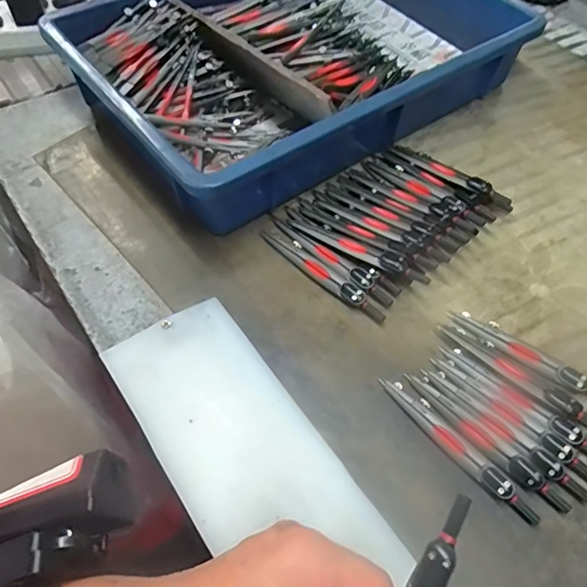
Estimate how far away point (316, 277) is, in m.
0.405
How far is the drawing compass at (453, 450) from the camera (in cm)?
33.9
